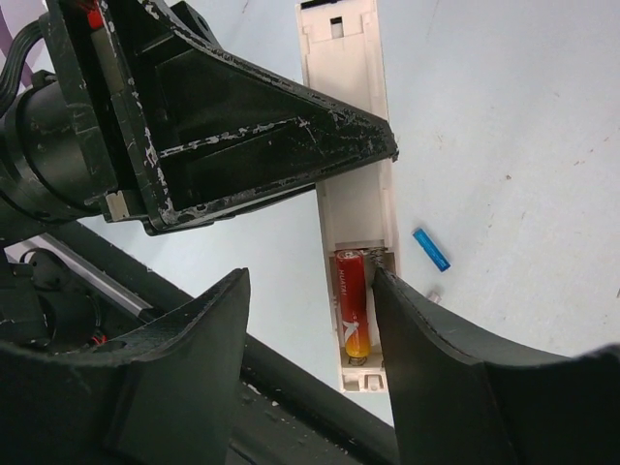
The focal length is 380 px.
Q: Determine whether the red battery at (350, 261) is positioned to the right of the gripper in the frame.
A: Yes.
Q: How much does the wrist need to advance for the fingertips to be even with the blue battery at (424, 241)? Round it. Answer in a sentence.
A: The axial distance from the jaws to the blue battery at (424, 241) is 13 cm.
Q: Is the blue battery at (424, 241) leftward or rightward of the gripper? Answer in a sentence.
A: To center on the blue battery at (424, 241), the arm must translate right.
